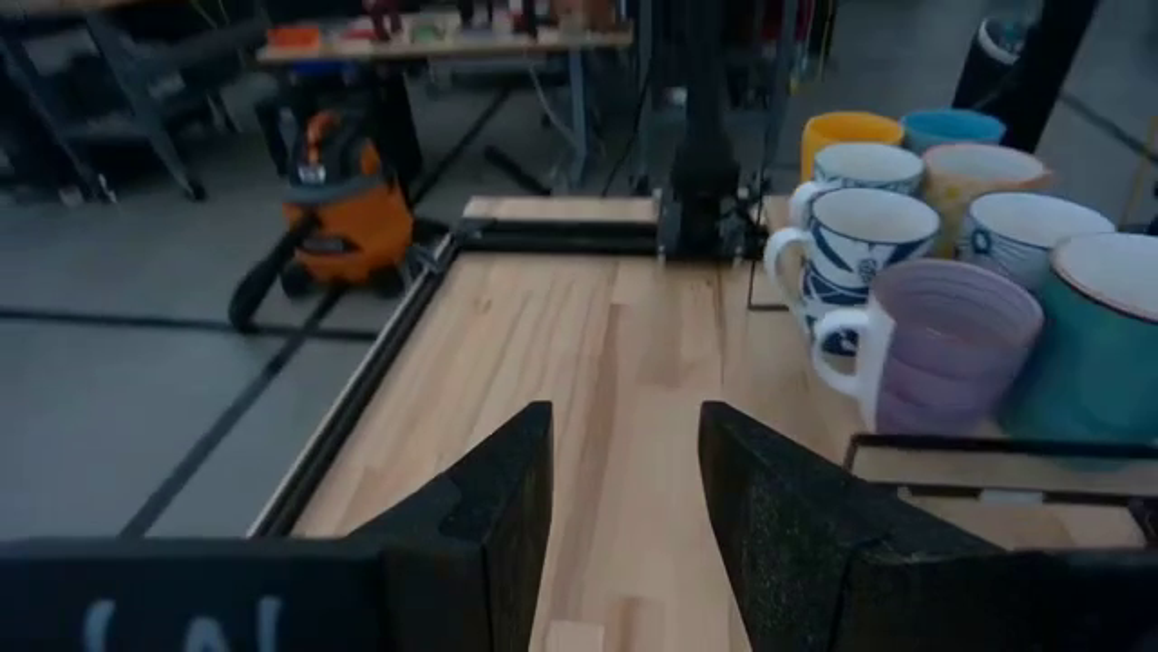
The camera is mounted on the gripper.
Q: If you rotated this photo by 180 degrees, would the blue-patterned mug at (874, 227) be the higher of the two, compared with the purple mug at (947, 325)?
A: no
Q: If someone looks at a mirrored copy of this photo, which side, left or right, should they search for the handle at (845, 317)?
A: left
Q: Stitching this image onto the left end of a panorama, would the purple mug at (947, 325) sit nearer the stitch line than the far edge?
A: yes
